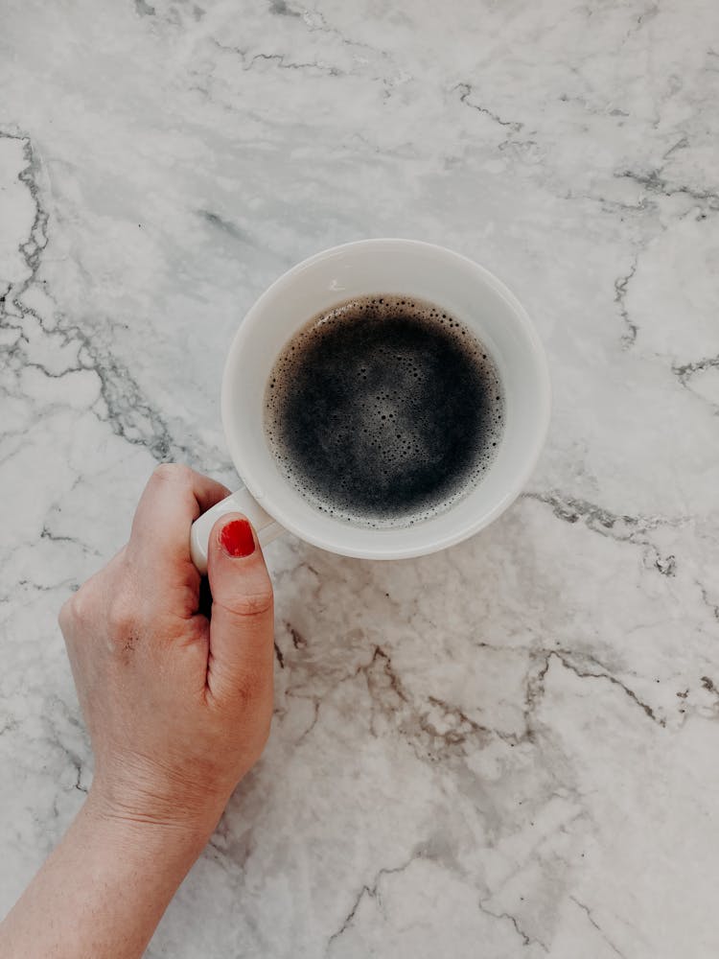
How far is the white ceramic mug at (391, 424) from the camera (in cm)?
28.6
